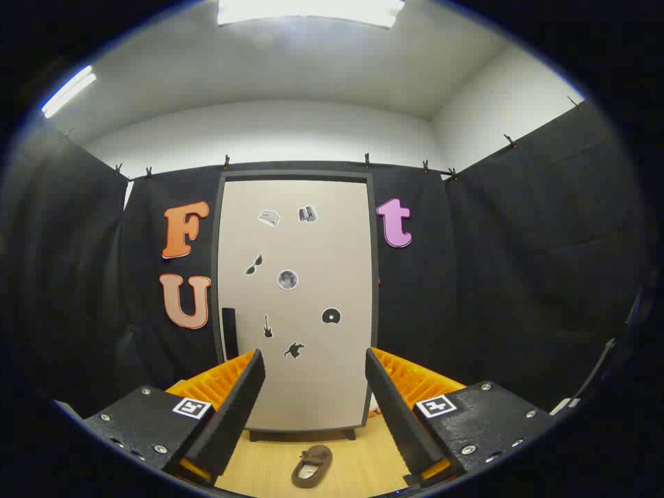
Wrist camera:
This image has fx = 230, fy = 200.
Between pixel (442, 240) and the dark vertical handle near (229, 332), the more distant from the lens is pixel (442, 240).
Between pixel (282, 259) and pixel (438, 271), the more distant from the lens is pixel (438, 271).
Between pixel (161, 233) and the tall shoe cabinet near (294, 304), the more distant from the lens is pixel (161, 233).
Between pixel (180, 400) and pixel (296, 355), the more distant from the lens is pixel (296, 355).
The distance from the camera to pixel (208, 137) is 1304 mm.
